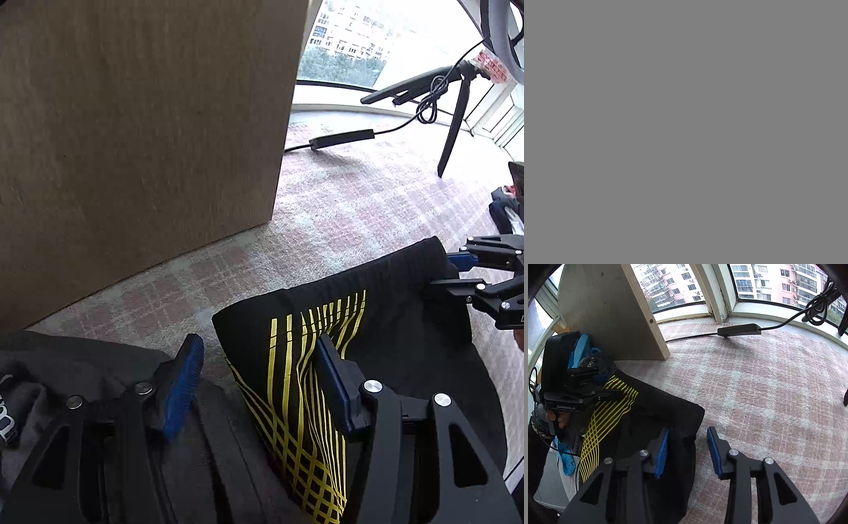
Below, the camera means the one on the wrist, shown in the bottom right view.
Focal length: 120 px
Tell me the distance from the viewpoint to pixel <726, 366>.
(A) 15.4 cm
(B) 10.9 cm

A

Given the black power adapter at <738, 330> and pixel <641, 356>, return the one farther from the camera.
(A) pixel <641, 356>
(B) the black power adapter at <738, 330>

A

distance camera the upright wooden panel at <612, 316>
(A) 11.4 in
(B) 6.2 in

B

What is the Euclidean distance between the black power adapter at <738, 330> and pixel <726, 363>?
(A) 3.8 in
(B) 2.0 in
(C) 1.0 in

B

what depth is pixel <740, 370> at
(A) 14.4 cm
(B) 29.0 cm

A

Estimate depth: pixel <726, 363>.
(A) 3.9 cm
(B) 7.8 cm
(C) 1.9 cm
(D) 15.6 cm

D

